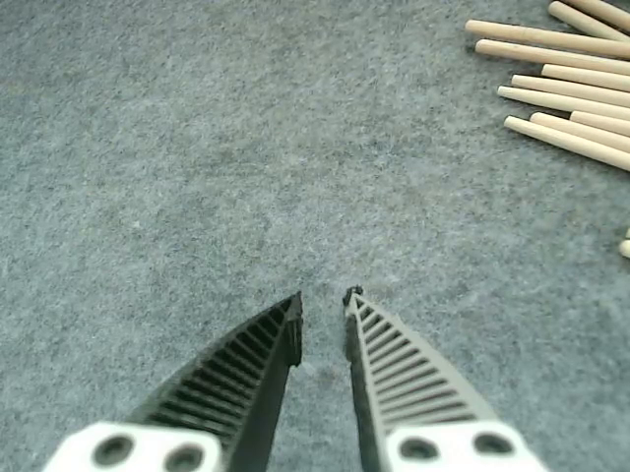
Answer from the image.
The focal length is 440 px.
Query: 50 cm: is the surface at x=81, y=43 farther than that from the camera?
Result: Nope.
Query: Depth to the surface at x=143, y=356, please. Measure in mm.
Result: About 194 mm.
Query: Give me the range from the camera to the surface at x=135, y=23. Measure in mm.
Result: About 299 mm.
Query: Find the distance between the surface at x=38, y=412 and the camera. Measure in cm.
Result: About 19.9 cm.
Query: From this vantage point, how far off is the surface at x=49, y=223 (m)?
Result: About 0.247 m.
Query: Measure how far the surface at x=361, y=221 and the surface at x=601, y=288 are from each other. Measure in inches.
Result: About 3.4 in.
